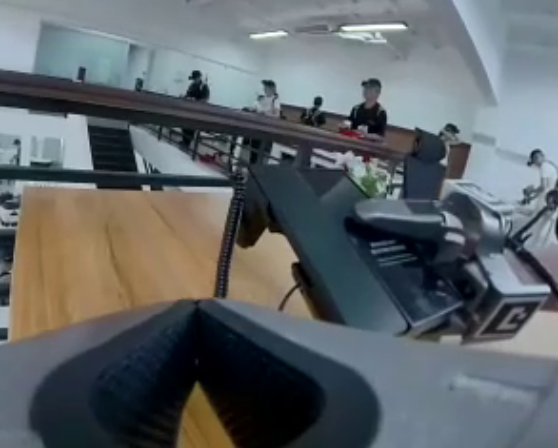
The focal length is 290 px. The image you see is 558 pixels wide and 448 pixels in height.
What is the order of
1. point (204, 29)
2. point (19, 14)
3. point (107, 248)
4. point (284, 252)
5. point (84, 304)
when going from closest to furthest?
point (84, 304) → point (107, 248) → point (284, 252) → point (19, 14) → point (204, 29)

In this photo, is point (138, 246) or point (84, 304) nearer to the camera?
point (84, 304)

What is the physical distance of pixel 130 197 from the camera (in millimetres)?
624

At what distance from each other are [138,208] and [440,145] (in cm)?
182.2

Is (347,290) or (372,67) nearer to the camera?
(347,290)

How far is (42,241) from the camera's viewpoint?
0.36 m

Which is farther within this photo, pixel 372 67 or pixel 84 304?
pixel 372 67

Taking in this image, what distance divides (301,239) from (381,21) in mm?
5741

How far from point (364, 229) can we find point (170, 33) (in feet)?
22.88

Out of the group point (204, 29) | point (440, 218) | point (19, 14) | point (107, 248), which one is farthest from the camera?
point (204, 29)

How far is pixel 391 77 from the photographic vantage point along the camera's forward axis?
518.7cm

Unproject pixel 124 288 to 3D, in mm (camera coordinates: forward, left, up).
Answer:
(359, 202, -97)

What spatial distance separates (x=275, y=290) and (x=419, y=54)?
6.09 meters

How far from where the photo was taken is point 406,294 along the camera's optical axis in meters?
0.23

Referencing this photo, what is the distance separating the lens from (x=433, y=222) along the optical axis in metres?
0.26

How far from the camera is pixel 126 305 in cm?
33.4

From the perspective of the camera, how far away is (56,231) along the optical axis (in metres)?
0.40

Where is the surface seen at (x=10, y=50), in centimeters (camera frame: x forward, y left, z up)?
(320.7, 500.0, 319.2)

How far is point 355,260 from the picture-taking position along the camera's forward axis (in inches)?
9.28

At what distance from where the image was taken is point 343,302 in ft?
0.67

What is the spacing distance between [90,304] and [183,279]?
0.15m

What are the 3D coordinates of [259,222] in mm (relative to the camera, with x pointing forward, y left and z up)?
(313, 20, 2)

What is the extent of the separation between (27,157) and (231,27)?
219.15 inches
